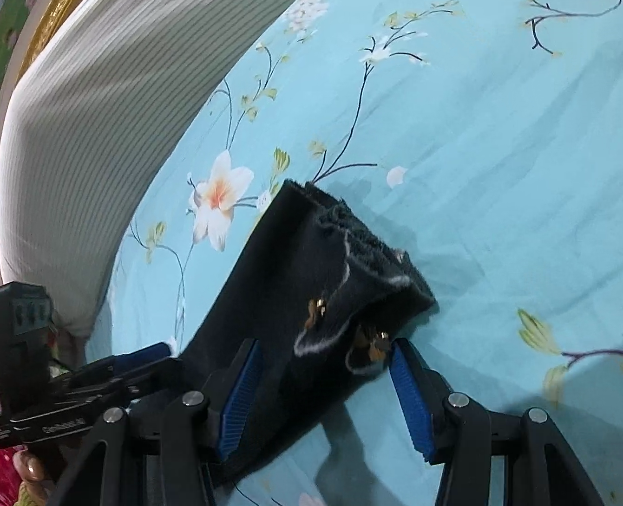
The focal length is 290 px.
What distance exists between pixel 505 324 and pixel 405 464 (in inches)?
3.02

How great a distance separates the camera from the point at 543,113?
93 mm

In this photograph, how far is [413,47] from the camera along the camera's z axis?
6.44 inches

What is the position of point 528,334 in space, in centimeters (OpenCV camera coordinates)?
(8.3, 3.0, 8.2)

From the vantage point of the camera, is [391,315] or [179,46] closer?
[391,315]

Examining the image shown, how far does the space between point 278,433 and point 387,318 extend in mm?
99

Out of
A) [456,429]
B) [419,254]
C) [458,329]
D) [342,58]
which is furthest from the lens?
[342,58]

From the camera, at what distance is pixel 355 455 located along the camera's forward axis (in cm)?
11.6

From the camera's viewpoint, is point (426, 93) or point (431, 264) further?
point (426, 93)

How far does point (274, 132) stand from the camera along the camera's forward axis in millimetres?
236

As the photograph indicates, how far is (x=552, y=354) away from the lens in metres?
0.073

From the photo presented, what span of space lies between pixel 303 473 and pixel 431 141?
0.203m

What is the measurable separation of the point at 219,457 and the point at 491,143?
0.166 metres

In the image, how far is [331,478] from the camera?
119 millimetres

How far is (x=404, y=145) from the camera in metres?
0.149

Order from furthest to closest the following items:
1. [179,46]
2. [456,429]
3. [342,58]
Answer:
[179,46] → [342,58] → [456,429]

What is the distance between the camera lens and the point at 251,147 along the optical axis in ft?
0.830

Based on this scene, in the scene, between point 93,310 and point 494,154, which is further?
point 93,310

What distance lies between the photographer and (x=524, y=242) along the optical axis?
93 mm

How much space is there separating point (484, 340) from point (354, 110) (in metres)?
0.165

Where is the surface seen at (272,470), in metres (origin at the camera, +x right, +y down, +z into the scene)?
(-0.027, 0.140, 0.144)

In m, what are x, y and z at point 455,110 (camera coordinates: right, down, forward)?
(0.080, -0.082, 0.133)

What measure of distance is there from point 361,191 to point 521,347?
0.116 meters
